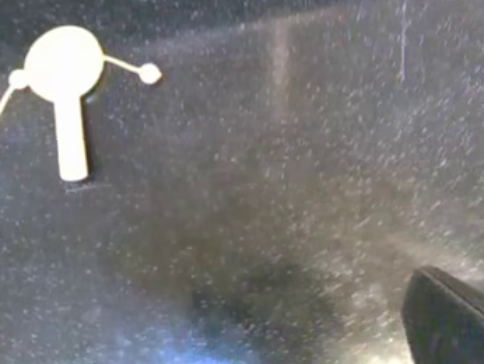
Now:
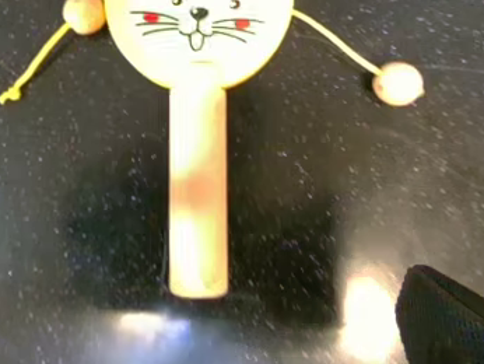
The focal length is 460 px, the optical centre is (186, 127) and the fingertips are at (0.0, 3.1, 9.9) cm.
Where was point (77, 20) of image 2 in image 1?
[16, 82]
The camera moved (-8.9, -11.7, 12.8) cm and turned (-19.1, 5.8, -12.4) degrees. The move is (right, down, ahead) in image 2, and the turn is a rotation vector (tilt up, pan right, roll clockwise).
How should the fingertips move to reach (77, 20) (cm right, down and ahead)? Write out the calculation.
In image 1: (16, 82)
Lens distortion: small
Without the rotation = (16, 82) rotated by (19.1, -5.8, 12.4) degrees = (-28, -139)
Disparity in y = -139 - 20 = -159 px
Pixels from centre = -139 - 127 = -266 px
Depth = (focal length · move down - pixels from centre · move ahead) / disparity = (460 · (-11.7) - (-266) · 12.8) / (-159) = (-5382 - (-3404.8)) / (-159) = -1977.2 / (-159) = 12.4 cm
Right of the camera = (x - centre x) · depth / focal length = (77 - 186) · 12.4 / 460 = -2.9 cm
Down from the camera = (y - centre y) · depth / focal length = (20 - 127) · 12.4 / 460 = -2.9 cm
From the fingertips = (right, down, depth) - fingertips = (-2.9, -2.9, 12.4) - (0.0, 3.1, 9.9) = (-2.9, -6.0, 2.5) cm
Between the fingers? no
